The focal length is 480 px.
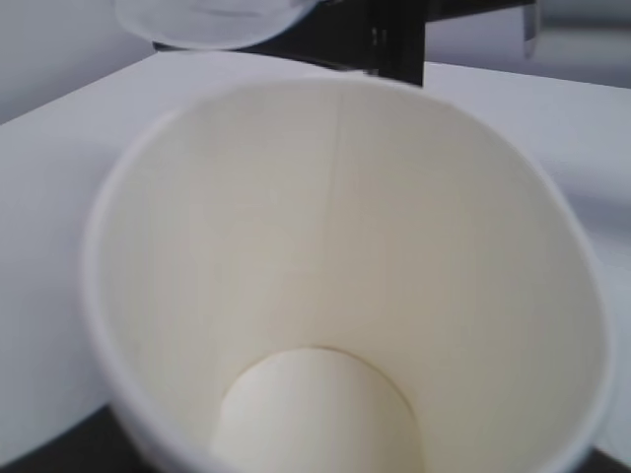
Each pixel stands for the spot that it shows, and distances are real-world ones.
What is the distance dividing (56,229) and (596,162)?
332 millimetres

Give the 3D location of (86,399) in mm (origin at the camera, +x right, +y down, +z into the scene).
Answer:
(-81, 62, 171)

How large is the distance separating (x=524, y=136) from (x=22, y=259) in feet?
1.057

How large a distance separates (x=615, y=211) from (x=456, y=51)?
0.286 meters

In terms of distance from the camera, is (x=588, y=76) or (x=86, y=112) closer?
(x=86, y=112)

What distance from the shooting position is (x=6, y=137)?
1.052ft

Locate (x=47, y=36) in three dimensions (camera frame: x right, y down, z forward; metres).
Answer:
(-0.240, -0.165, 0.433)

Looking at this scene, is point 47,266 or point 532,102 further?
point 532,102

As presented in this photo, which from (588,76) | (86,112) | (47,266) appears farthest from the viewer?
(588,76)

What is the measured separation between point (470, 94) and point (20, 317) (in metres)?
0.359

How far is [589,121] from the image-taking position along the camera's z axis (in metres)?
0.383

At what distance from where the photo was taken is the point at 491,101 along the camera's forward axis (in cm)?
39.8

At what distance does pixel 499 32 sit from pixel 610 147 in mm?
196

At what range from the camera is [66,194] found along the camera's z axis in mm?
268

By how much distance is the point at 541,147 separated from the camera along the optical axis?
33.9cm

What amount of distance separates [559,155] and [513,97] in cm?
10.0

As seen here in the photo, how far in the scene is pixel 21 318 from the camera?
19.9cm

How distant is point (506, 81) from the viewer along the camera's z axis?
0.443 meters

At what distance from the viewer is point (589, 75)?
475 mm

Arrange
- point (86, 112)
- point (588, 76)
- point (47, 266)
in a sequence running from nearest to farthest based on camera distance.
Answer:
point (47, 266), point (86, 112), point (588, 76)

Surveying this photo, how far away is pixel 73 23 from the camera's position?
1.491 ft

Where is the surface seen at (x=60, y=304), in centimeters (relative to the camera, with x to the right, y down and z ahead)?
(-10.8, 3.4, 20.4)
